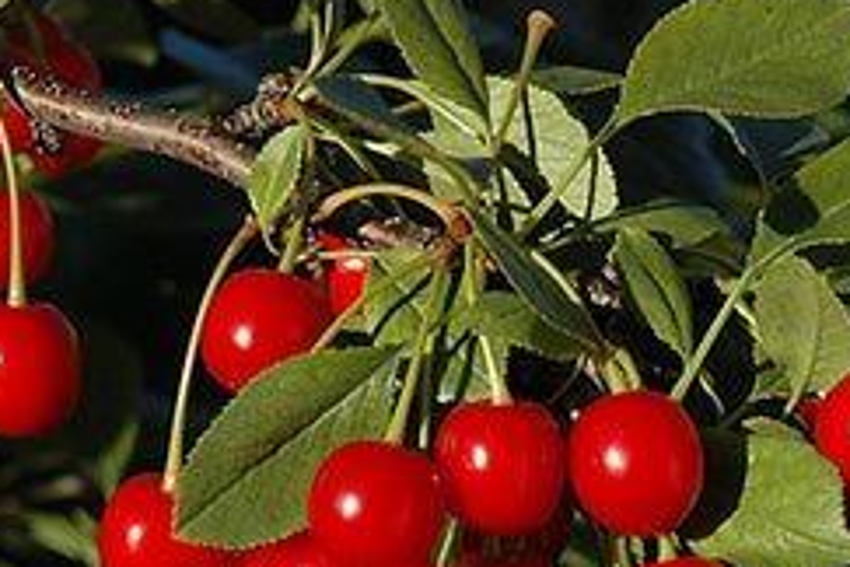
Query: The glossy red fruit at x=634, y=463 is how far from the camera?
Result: 45 cm.
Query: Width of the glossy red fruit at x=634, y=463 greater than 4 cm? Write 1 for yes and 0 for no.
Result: 0
